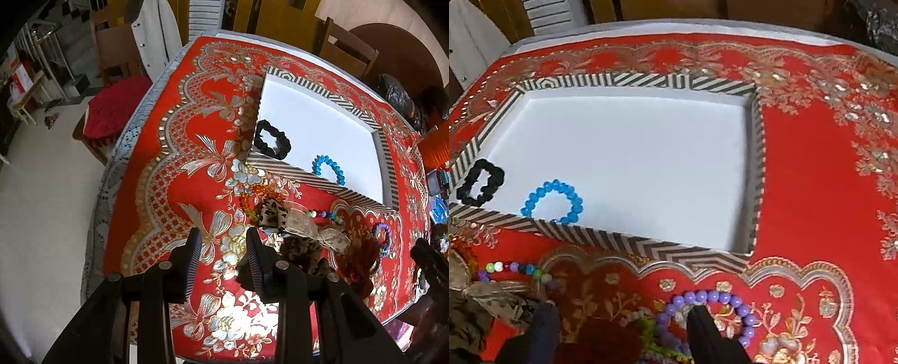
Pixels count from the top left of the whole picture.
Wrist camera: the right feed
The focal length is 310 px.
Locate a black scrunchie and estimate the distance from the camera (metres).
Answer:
(480, 182), 0.315 metres

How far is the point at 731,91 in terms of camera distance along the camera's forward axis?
1.185 ft

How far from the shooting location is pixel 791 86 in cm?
41.5

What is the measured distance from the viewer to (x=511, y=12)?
986mm

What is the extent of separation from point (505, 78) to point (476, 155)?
258 millimetres

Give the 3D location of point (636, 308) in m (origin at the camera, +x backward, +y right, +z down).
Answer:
(-0.219, -0.027, 0.098)

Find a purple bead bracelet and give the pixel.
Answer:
[712, 306]

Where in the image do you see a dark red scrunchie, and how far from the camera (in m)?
(599, 350), 0.175 m

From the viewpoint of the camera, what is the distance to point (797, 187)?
0.963ft

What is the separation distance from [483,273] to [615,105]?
0.26m

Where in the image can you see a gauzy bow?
[485,290]

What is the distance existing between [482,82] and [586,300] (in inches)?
20.83

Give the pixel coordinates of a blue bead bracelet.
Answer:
(553,201)

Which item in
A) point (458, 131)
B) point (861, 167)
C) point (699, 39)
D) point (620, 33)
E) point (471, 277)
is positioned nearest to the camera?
point (471, 277)

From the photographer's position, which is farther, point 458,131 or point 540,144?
point 458,131

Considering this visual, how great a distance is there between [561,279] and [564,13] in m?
1.16

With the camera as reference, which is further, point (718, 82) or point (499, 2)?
point (499, 2)

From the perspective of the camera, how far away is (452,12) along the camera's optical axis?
2.258 feet

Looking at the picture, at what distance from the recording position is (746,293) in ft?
0.74

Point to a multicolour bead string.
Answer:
[515,268]

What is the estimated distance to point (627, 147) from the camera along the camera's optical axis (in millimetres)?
333

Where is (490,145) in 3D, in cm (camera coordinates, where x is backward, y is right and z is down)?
(-34.8, -23.7, -5.7)

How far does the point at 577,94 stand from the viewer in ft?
1.33
